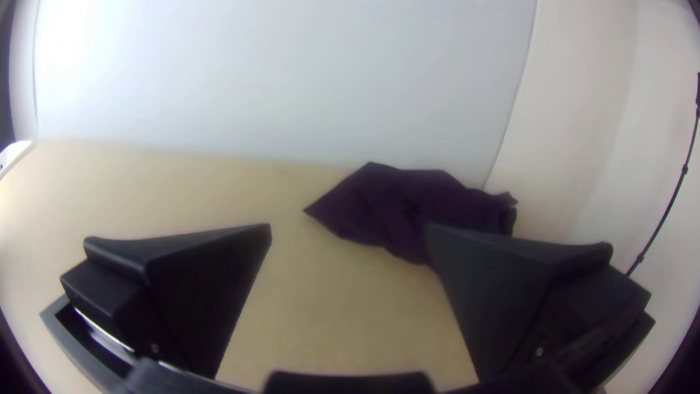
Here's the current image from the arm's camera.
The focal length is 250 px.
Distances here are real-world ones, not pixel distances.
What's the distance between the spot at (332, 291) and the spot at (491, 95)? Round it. 63 cm
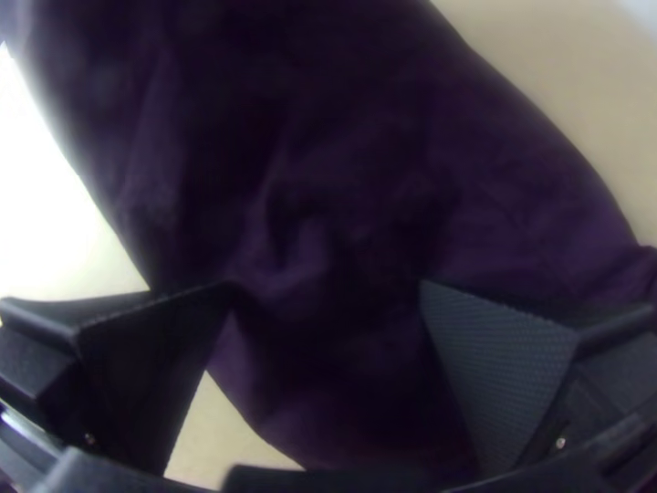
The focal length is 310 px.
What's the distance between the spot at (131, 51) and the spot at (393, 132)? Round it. 14 cm
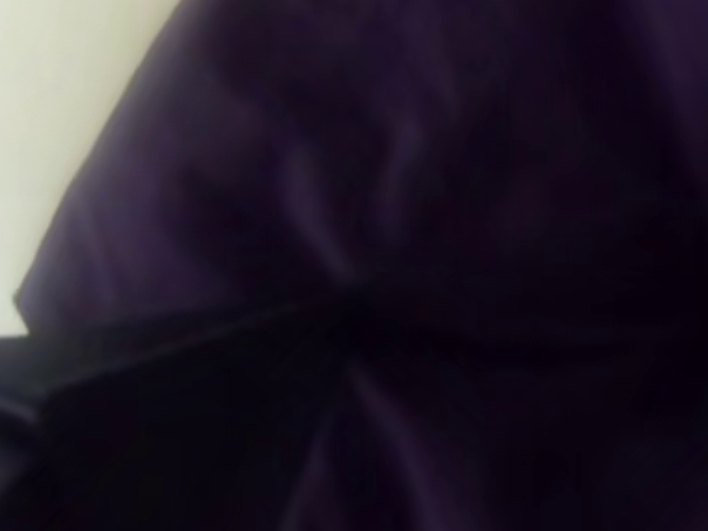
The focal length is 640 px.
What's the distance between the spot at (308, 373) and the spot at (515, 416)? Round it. 4 cm
